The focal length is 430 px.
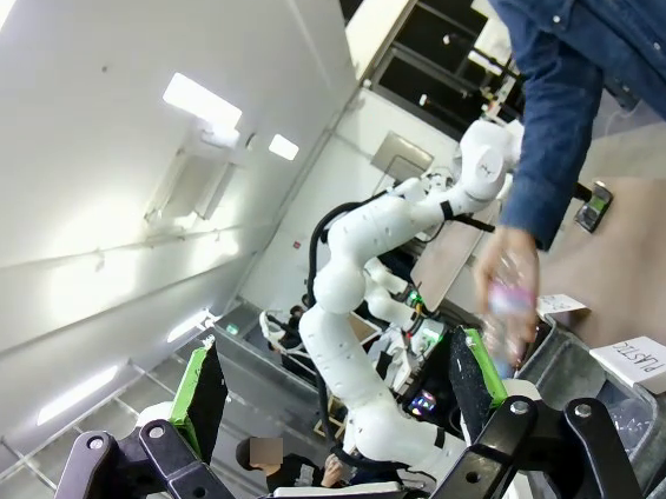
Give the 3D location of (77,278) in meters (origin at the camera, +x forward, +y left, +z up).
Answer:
(2.307, 1.556, -0.177)

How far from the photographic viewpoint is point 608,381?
0.547 metres

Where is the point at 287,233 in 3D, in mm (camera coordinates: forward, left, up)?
(5993, 640, 222)

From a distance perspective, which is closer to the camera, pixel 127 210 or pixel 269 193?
pixel 127 210

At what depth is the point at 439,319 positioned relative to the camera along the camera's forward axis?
213.9 cm

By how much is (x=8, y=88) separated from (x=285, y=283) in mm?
4990

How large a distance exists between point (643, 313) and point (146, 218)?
2.843 m

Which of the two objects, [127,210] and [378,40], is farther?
[378,40]

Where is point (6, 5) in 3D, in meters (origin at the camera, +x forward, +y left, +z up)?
(0.866, 0.973, 0.739)

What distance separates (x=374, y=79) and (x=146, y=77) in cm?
437.2

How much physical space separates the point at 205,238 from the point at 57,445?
230.9cm

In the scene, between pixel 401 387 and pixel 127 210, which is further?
pixel 127 210

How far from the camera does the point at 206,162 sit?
314.5 centimetres

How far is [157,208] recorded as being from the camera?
110.51 inches

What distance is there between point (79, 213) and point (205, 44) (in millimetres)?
1223

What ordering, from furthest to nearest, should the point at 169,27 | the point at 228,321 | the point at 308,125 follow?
the point at 228,321
the point at 308,125
the point at 169,27

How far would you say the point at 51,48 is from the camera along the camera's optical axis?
4.262 feet

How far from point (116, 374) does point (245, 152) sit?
2.364 metres

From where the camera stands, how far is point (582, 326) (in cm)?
71.8

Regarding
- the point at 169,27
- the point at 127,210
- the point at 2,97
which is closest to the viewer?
the point at 2,97

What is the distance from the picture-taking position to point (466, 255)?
2.029 meters

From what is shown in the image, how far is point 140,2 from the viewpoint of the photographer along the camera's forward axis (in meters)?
1.600

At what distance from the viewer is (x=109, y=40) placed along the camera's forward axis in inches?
62.03
